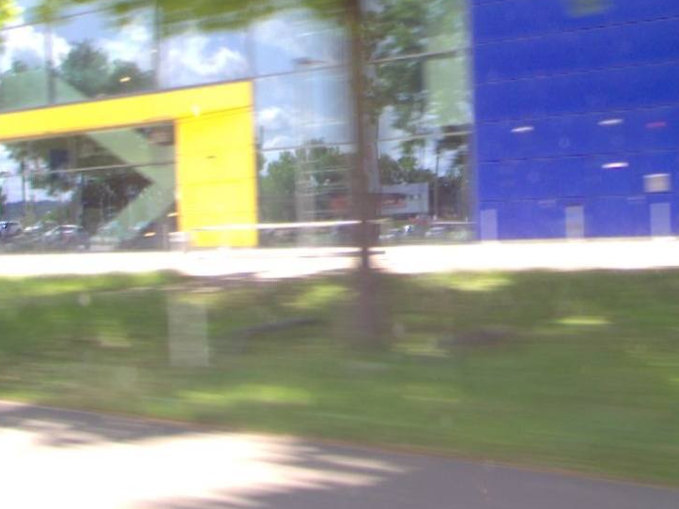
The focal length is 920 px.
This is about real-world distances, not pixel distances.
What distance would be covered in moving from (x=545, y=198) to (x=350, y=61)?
53.7 feet

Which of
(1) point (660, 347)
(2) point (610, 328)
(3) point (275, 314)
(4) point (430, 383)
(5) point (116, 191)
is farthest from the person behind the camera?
(5) point (116, 191)

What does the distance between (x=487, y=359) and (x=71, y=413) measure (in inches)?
152

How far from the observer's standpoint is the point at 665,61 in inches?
878

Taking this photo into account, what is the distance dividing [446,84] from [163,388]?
1254 inches

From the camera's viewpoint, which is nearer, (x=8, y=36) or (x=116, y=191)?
(x=8, y=36)

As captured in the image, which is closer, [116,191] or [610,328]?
[610,328]

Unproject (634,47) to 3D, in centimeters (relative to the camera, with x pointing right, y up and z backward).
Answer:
(736, 497, -2270)

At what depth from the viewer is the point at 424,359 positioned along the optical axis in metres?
7.92

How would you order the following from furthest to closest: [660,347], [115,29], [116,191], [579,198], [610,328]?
[116,191] → [579,198] → [115,29] → [610,328] → [660,347]

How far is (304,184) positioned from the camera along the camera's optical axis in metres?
19.1

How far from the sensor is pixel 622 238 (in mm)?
23047

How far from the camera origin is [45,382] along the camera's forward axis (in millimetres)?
7770

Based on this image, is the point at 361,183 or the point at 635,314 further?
the point at 635,314

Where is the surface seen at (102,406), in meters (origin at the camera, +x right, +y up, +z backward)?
(-1.80, -1.11, -7.13)

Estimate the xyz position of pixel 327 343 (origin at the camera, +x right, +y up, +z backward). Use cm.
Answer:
(-13, -92, -998)

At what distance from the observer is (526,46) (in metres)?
24.2

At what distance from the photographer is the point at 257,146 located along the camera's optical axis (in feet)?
94.8

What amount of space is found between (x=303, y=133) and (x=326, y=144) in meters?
8.65

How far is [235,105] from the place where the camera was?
1152 inches

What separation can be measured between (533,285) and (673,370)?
4.19 m

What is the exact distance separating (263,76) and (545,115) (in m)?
9.26

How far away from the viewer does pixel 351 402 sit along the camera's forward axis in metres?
6.76
